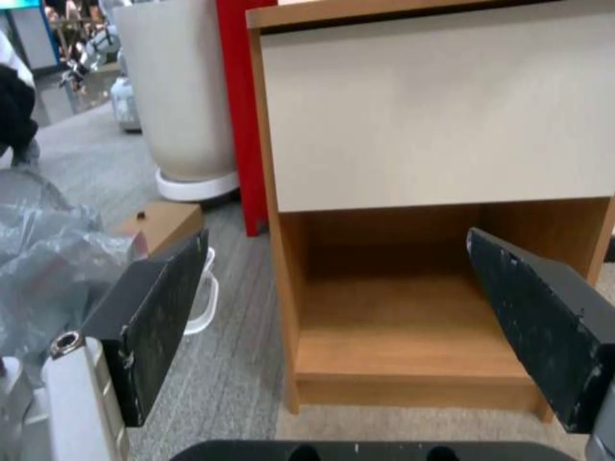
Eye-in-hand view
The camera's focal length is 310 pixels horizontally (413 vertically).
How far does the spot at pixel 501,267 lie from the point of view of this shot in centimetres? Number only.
10.1

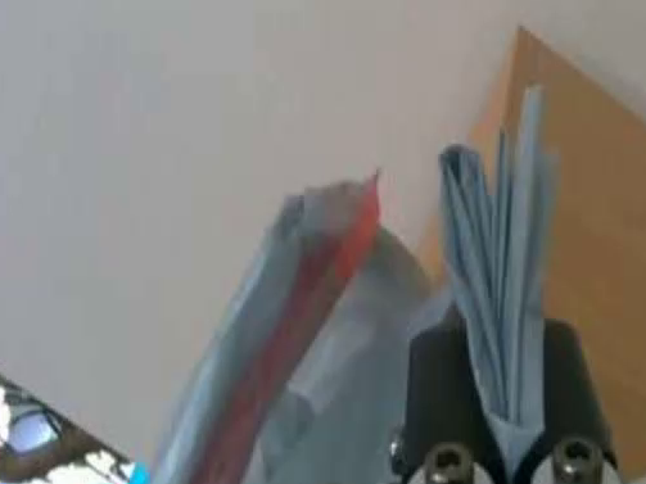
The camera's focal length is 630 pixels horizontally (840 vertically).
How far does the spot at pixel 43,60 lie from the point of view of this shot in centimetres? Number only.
45.1

